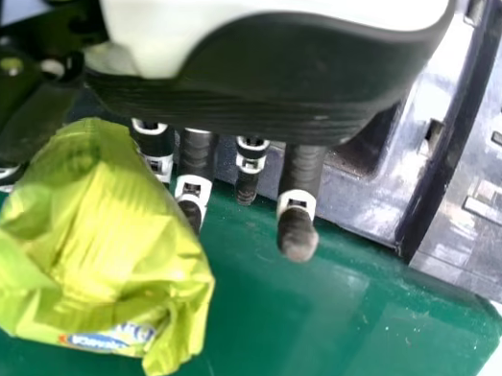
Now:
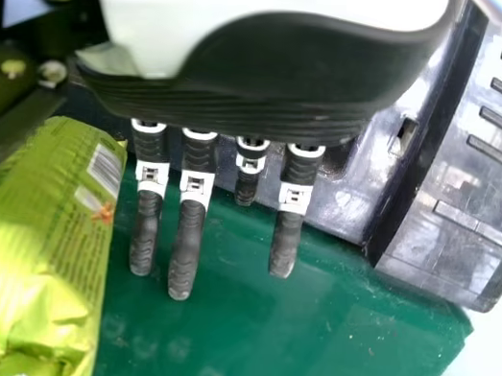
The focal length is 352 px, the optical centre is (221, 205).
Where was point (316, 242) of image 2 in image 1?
[350, 244]
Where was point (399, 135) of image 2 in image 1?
[427, 137]
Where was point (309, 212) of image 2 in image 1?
[340, 214]
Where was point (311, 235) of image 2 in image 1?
[345, 238]
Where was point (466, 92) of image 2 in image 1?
[487, 92]
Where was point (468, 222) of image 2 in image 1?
[497, 217]
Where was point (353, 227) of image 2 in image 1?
[386, 228]
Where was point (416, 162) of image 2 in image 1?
[444, 162]
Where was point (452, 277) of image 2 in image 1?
[484, 273]
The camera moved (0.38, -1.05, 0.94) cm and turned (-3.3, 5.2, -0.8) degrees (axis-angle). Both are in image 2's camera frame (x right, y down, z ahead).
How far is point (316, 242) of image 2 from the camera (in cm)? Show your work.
Same point in image 1: (350, 244)
Lens distortion: too large to triangulate
Depth ≈ 23.2 cm
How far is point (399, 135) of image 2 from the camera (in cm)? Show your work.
Same point in image 1: (427, 137)
Lens distortion: too large to triangulate
Depth ≈ 20.0 cm
